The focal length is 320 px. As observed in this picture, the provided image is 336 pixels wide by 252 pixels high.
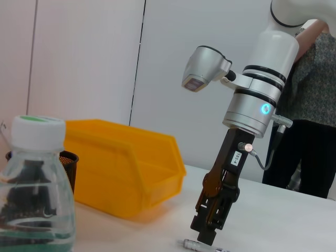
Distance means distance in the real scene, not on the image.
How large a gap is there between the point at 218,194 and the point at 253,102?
0.131 meters

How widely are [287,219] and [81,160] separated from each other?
38.2 centimetres

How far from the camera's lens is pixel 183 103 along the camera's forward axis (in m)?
0.906

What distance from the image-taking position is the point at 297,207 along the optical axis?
670 mm

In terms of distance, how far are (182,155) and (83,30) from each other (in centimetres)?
43.0

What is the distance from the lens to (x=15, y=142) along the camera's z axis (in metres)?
0.195

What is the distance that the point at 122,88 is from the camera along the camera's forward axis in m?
0.891

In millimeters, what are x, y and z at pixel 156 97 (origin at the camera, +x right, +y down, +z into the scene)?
(-23, -88, 933)

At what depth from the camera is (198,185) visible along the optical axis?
2.346ft

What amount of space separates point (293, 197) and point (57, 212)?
64.8 centimetres

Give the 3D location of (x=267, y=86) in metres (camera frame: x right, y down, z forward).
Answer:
(0.138, -0.055, 0.432)

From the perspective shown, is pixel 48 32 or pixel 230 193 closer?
pixel 230 193

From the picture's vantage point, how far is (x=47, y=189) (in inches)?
8.06

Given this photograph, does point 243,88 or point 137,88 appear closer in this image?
point 243,88

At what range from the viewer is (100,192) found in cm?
49.9

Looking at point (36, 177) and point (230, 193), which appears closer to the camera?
point (36, 177)

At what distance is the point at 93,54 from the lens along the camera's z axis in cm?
74.6
